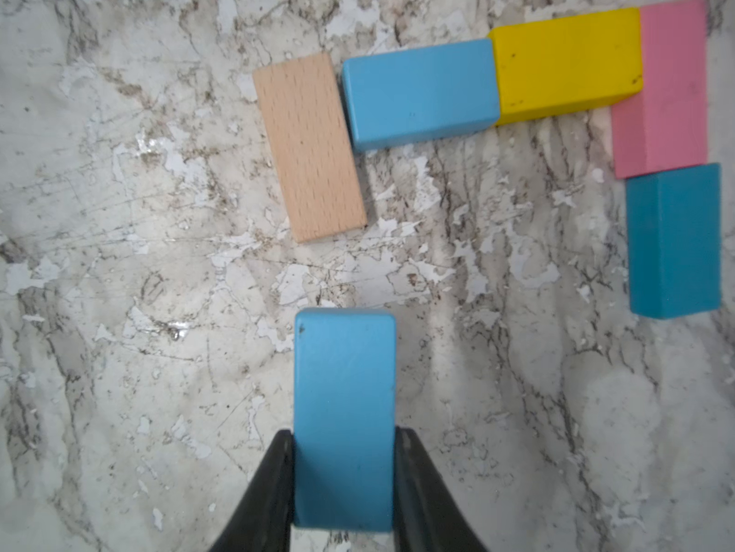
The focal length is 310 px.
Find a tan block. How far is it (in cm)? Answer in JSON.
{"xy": [308, 146], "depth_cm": 11.4}
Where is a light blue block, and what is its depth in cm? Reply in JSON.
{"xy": [345, 382], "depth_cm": 8.5}
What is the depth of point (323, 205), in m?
0.116
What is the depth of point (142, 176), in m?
0.123
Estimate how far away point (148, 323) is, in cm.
12.9
